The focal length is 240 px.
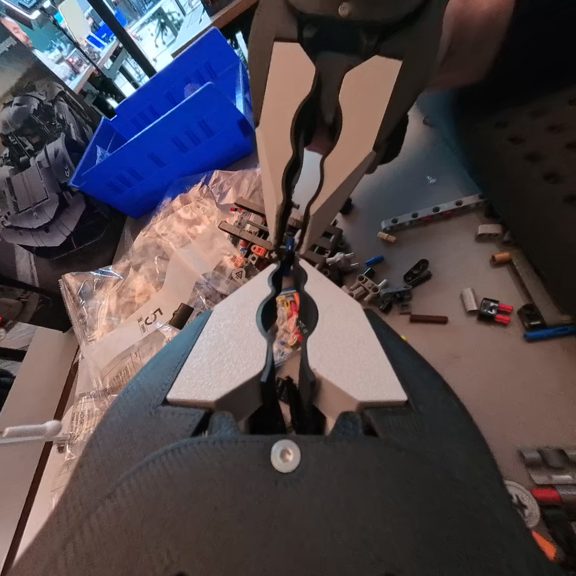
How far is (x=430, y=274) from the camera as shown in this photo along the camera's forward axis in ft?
0.605

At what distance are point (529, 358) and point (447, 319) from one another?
0.046 metres

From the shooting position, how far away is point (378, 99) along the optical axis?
0.118 m

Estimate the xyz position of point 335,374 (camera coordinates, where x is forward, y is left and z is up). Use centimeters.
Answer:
(7.0, -1.4, -2.5)

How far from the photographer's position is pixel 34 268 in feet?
1.085

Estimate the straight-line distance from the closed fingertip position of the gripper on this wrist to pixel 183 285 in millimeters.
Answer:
141

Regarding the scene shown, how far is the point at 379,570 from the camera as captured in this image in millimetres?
36

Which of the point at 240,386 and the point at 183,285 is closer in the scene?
the point at 240,386

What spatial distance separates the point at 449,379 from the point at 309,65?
0.652 ft

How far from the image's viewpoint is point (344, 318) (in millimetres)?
90

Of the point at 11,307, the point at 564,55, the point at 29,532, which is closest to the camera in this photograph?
the point at 564,55

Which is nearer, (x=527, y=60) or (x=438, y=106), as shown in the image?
(x=527, y=60)

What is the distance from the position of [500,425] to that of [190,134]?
438 millimetres

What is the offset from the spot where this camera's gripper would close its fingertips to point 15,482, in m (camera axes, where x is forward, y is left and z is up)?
(0.143, 0.333, -0.253)

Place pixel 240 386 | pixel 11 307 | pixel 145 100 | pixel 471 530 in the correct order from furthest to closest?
pixel 145 100, pixel 11 307, pixel 240 386, pixel 471 530

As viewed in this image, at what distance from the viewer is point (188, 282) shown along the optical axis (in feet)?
0.786

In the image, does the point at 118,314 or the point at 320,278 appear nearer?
the point at 320,278

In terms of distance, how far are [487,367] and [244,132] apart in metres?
0.385

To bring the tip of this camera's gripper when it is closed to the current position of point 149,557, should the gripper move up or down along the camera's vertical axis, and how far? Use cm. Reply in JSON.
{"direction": "down", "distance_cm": 5.7}

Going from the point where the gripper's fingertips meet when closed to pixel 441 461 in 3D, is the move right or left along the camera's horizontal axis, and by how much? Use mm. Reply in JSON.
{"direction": "right", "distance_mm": 33}

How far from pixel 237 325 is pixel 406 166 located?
0.247 m

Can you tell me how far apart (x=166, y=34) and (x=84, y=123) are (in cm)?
578.7

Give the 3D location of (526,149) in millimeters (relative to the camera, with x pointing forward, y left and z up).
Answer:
(174, -171, 99)

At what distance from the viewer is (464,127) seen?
0.679 ft

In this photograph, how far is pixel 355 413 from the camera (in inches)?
2.35

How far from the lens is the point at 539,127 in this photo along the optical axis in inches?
6.98

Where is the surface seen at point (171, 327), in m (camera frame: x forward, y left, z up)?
(0.235, 0.113, -0.039)
